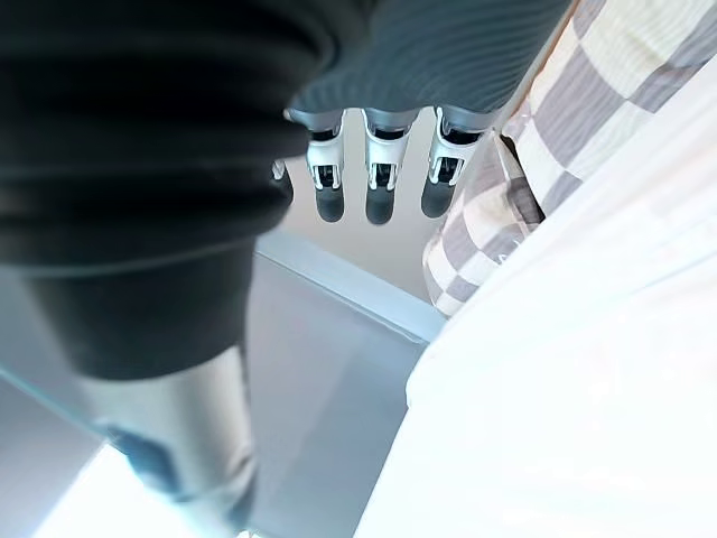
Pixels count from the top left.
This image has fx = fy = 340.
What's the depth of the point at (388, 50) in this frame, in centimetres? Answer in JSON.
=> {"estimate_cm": 7.7}
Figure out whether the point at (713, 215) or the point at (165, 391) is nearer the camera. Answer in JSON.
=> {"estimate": "point at (165, 391)"}
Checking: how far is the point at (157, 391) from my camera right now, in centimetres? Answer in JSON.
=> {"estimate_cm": 6.4}
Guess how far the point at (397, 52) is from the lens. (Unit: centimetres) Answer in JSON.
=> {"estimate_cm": 7.7}
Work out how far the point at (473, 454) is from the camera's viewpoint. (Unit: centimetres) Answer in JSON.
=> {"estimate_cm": 47.9}
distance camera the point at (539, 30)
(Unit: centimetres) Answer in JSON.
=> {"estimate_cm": 7.5}
